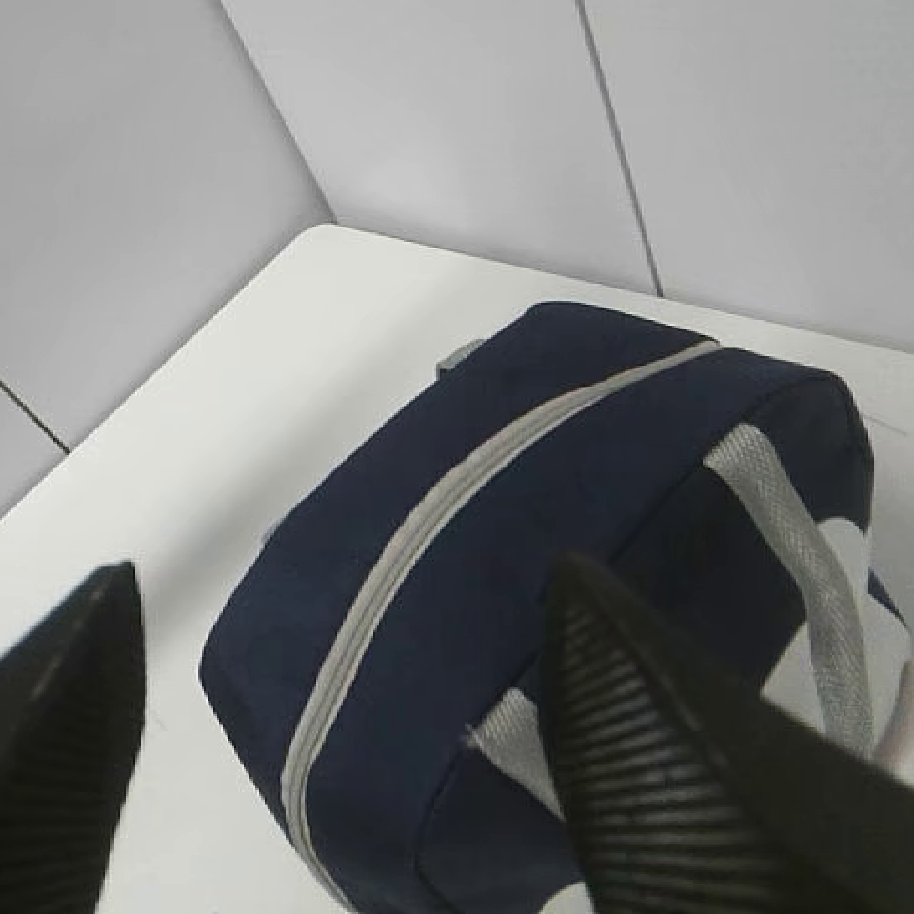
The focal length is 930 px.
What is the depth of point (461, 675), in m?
0.271
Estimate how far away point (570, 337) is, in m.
0.359
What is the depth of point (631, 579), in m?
0.278
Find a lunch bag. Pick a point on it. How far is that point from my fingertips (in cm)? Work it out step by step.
Where the fingertips would meet: at (337, 618), depth ≈ 12.1 cm
Lunch bag: at (570, 513), depth ≈ 28.9 cm
Forward = object depth - fingertip depth = 28.9 - 12.1 = 16.8 cm
Right of the fingertips ≈ 7.0 cm
Down from the fingertips ≈ 0.3 cm
Total distance = sqrt(forward^2 + right^2 + down^2) = sqrt(16.8^2 + 7.0^2 + 0.3^2) = 18.2 cm
